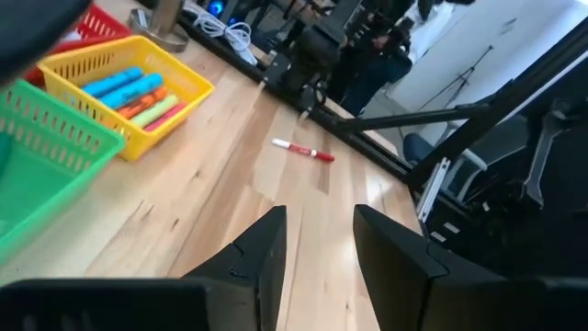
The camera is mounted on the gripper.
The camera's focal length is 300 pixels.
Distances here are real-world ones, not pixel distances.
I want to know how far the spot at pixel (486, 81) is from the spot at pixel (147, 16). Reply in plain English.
The segment joining the spot at pixel (486, 81) and the spot at pixel (147, 16) has a length of 4.936 m.

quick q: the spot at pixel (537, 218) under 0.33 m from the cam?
No.

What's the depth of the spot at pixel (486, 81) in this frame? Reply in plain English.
The picture puts the spot at pixel (486, 81) at a depth of 4.280 m.

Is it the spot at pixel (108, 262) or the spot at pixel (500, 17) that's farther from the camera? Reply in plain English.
Out of the spot at pixel (108, 262) and the spot at pixel (500, 17), the one further from the camera is the spot at pixel (500, 17).

